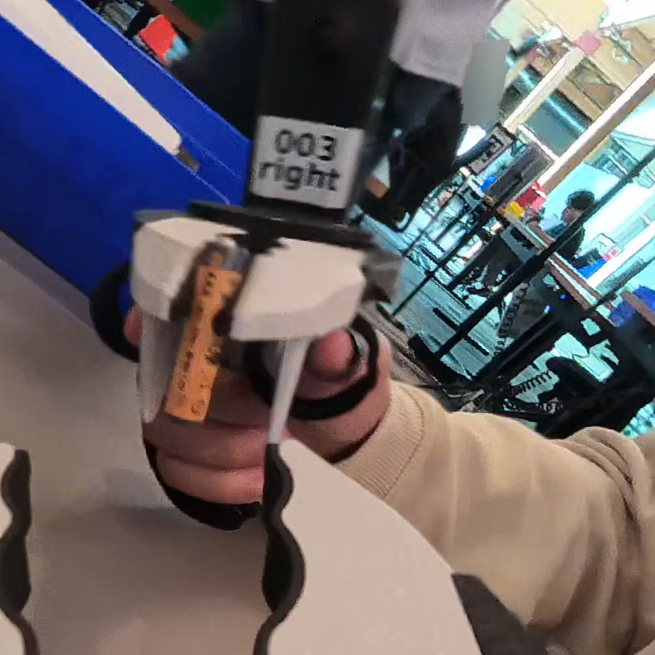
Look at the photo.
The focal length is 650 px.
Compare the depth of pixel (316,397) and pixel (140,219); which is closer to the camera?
pixel (140,219)
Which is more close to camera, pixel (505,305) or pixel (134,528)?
pixel (134,528)
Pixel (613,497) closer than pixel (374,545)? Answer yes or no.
no
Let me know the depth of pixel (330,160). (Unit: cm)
28.5
